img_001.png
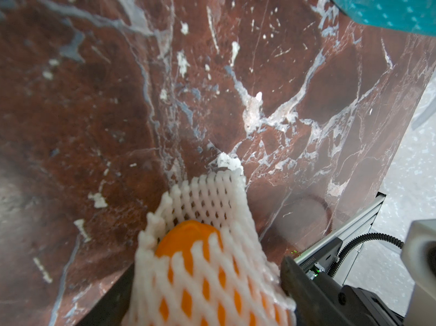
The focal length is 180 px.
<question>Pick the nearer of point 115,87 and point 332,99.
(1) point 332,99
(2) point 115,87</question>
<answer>2</answer>
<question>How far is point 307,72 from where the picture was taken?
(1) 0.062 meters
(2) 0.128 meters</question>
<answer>2</answer>
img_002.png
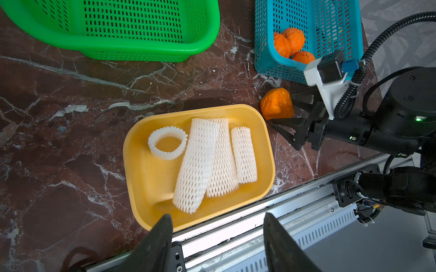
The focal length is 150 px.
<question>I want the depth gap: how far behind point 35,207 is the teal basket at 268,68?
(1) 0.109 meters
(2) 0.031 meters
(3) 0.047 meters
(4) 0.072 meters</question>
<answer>1</answer>
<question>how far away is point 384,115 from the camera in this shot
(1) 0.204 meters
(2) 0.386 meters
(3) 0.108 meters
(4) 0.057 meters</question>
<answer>1</answer>
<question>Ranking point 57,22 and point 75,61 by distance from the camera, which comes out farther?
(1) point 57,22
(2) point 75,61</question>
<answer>2</answer>
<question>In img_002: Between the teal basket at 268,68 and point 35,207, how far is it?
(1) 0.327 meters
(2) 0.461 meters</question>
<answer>2</answer>
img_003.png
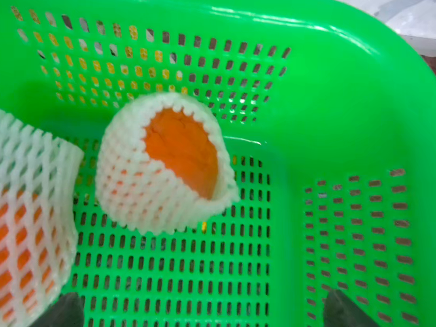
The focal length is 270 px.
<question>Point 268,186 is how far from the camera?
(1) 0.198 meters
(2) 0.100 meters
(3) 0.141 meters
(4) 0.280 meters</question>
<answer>1</answer>
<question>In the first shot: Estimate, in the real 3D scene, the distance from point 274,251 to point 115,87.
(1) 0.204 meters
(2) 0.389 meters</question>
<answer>1</answer>
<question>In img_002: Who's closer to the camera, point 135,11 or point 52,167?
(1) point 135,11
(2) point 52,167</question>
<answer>2</answer>
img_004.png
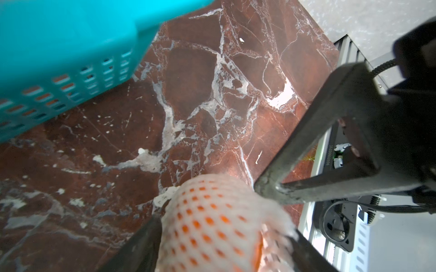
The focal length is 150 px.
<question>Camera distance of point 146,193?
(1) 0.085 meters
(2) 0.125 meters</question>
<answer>2</answer>
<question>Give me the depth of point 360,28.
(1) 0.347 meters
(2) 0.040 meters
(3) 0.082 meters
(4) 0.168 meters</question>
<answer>1</answer>
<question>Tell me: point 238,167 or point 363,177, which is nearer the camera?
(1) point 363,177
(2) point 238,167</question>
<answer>1</answer>
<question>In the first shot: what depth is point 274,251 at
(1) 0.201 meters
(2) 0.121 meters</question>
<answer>1</answer>
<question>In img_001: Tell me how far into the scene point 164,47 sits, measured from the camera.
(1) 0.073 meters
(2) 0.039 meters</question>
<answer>1</answer>
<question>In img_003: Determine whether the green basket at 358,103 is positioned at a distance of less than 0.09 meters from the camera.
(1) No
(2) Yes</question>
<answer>1</answer>
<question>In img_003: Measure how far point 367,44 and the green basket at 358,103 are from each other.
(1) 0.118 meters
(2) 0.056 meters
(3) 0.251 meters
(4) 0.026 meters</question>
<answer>4</answer>
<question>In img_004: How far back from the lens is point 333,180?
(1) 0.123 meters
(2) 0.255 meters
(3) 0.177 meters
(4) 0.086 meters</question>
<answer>4</answer>
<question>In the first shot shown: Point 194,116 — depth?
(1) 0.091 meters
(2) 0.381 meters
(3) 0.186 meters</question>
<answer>1</answer>
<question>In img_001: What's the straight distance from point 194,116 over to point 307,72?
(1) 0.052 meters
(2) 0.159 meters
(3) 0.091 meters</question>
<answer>3</answer>
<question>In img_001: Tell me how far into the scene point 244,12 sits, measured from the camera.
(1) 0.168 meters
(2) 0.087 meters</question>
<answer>2</answer>
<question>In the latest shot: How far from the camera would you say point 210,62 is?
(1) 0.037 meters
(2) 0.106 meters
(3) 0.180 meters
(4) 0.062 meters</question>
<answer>3</answer>
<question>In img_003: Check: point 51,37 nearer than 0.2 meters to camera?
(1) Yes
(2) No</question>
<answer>1</answer>
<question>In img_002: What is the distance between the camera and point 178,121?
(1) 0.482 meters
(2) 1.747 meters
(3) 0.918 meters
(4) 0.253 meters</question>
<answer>4</answer>
